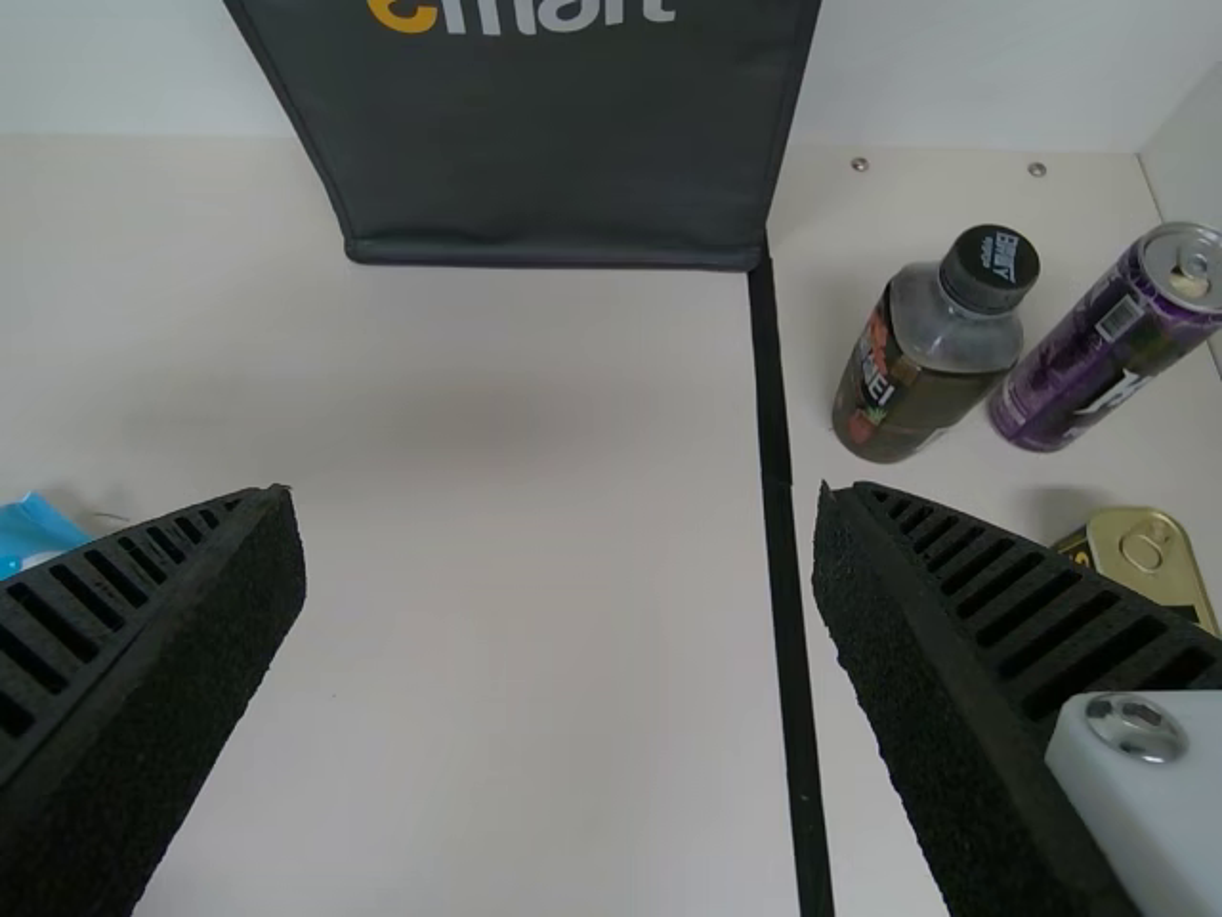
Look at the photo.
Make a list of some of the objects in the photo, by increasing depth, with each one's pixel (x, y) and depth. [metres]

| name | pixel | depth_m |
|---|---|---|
| purple drink can | [1161, 298] | 0.359 |
| dark plastic bottle | [938, 337] | 0.369 |
| gold tin can | [1144, 551] | 0.412 |
| blue plastic object | [33, 530] | 0.439 |
| black emart bag | [491, 132] | 0.444 |

